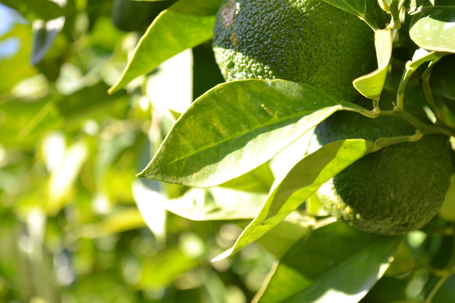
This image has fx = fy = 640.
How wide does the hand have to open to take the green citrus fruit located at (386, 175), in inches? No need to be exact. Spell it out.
Two inches.
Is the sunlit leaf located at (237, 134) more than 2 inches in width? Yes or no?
No.
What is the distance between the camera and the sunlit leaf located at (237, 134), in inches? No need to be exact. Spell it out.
Ten inches.
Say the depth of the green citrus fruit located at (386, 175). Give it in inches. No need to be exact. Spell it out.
Ten inches.
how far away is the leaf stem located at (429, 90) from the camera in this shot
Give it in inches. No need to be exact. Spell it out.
Eleven inches.
